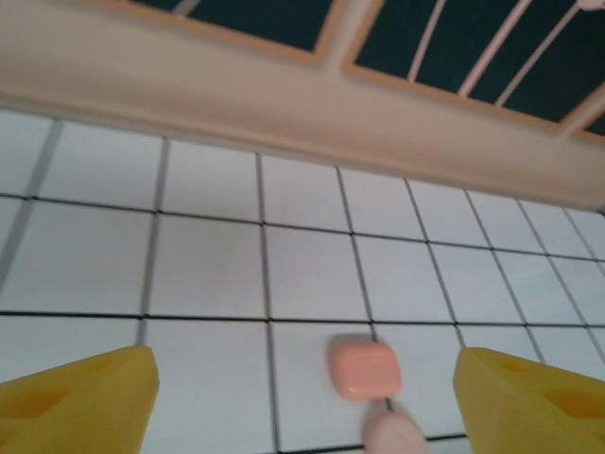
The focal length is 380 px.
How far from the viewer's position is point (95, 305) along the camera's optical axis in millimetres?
278

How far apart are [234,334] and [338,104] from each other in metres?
0.28

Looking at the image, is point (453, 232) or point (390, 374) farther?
point (453, 232)

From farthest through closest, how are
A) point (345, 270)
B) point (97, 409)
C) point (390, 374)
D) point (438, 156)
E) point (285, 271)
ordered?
point (438, 156)
point (345, 270)
point (285, 271)
point (390, 374)
point (97, 409)

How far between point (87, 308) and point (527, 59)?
1.611ft

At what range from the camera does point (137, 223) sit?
0.33 metres

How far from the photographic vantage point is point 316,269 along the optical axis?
0.36 metres

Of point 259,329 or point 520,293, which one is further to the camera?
point 520,293

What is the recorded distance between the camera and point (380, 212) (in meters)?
0.44

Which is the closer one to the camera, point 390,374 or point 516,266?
point 390,374

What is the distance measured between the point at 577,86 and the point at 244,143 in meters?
0.40

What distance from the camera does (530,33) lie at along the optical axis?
38.0 cm

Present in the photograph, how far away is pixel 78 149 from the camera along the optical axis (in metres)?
0.35

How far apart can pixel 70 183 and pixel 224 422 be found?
24.0 cm

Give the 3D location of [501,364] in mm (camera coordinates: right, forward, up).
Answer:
(43, 80, -29)

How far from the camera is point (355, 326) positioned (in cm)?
34.3

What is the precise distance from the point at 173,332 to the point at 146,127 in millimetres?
227

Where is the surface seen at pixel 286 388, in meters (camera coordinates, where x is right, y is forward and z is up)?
(-0.011, 0.292, -0.124)

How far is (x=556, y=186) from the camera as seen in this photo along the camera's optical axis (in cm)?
59.7

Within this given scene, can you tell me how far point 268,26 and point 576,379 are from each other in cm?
36.3

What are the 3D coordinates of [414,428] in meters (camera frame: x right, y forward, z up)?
(0.088, 0.286, -0.154)

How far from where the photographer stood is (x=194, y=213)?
13.93 inches

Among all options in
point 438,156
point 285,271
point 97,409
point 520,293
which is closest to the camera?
point 97,409
